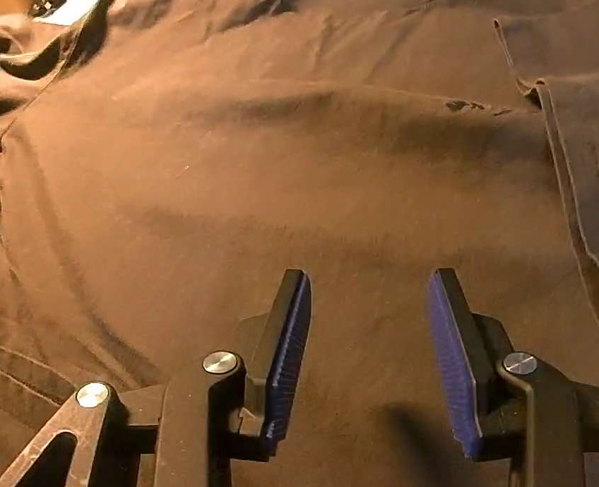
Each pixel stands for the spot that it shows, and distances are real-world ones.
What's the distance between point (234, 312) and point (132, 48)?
20.4cm
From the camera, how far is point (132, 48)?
26.2cm
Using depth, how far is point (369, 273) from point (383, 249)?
1.1cm
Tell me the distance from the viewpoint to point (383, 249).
16.1cm
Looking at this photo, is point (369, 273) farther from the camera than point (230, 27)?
nope
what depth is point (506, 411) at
6.9cm
